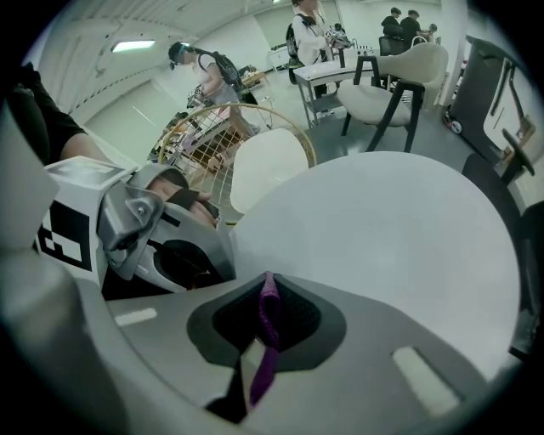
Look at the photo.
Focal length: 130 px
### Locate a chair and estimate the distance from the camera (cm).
(259, 166), 48 cm

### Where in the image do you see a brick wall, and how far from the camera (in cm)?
Not visible.

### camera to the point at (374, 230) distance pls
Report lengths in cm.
11 cm.

